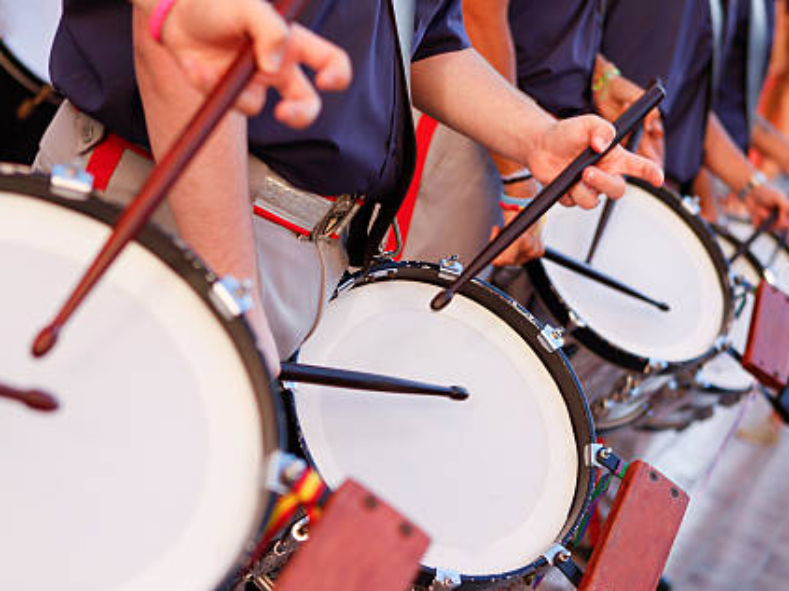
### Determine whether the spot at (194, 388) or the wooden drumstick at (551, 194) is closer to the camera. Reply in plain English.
The closer one is the spot at (194, 388).

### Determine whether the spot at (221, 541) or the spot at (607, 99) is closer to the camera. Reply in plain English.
The closer one is the spot at (221, 541).

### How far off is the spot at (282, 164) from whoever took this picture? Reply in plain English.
184 cm.

